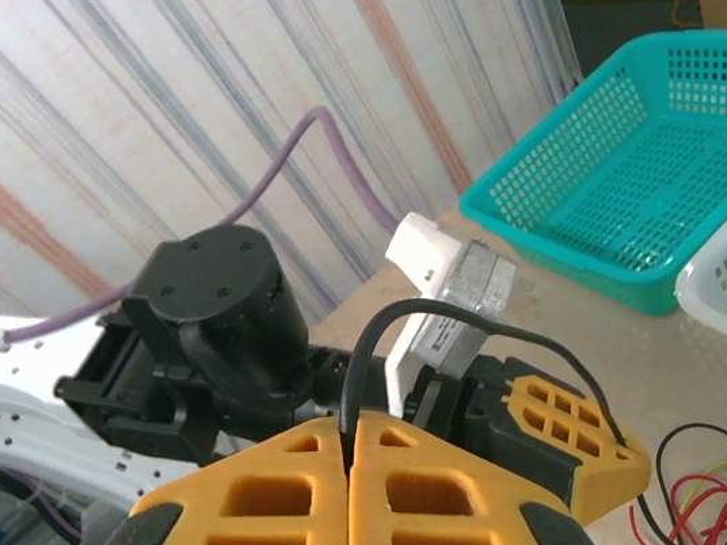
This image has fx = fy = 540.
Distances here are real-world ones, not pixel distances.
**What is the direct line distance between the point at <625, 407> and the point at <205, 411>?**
38.0cm

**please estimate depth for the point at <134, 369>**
29.1cm

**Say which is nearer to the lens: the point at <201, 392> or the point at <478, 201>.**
the point at <201, 392>

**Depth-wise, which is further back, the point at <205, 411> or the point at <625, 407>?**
the point at <625, 407>

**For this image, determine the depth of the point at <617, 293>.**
52.6cm

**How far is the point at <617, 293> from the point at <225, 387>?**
42.2cm

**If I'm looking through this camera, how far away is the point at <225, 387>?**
24.2cm

